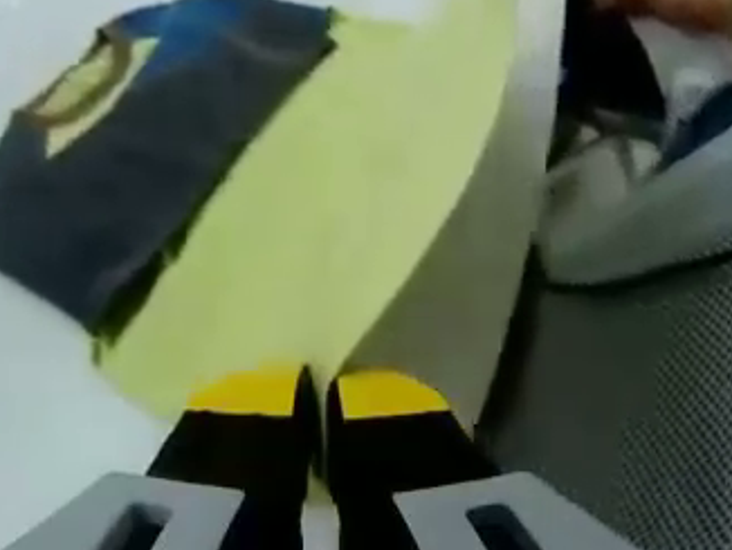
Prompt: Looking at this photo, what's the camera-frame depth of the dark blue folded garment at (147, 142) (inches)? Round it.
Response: 12 inches

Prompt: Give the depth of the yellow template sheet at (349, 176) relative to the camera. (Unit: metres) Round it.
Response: 0.31 metres

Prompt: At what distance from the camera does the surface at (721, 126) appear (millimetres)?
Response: 203 millimetres

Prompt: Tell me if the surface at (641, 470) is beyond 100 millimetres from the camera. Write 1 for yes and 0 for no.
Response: 1

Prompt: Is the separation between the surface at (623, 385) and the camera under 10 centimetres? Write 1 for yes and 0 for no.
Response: 0

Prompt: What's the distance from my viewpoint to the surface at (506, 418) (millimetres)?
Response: 252 millimetres

